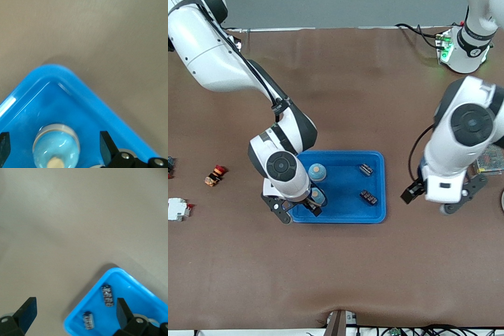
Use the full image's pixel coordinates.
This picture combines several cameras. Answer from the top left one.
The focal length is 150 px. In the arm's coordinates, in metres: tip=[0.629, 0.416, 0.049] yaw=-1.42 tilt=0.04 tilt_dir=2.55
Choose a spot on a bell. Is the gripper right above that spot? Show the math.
Bell: at (55, 149)
Where the gripper would land: (57, 117)
Error right in the picture ≈ -0.001 m
Error up in the picture ≈ -0.026 m
Picture right, in the arm's axes = (cos(yaw), sin(yaw)) = (cos(-1.42), sin(-1.42)) = (0.150, -0.989)
Picture up, in the arm's axes = (-sin(yaw), cos(yaw)) = (0.989, 0.150)
Move = error right × picture right + error up × picture up = -0.001 × (0.150, -0.989) + (-0.026) × (0.989, 0.150) = (-0.026, -0.003) m
Target = tip + move = (0.629, 0.416) + (-0.026, -0.003) = (0.603, 0.413) m
Length of the move = √((-0.026)² + (-0.003)²) = 0.026 m
Lined up (within 0.02 m)? 0.026 ≥ 0.02, so no
